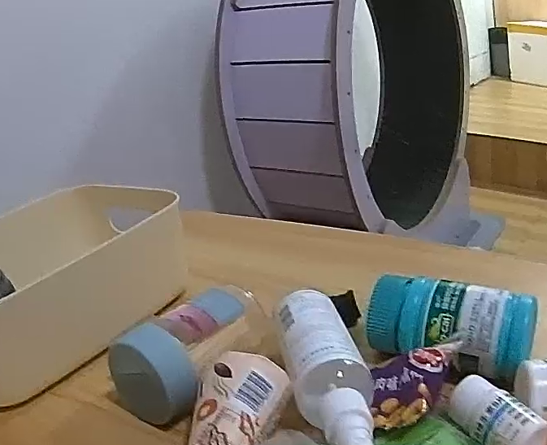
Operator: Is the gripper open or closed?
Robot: Can't tell, no gripper in view
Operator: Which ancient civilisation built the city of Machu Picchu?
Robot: The Inca
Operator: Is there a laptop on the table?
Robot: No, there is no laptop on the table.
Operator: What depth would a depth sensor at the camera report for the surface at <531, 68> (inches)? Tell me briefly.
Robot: Roughly 112.6in.
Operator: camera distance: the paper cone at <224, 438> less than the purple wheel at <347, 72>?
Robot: yes
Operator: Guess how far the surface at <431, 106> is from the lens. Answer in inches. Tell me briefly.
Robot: 67.9in.
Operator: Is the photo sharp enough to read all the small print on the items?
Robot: No, the image is a bit soft and grainy, so much of the small print is hard to read.
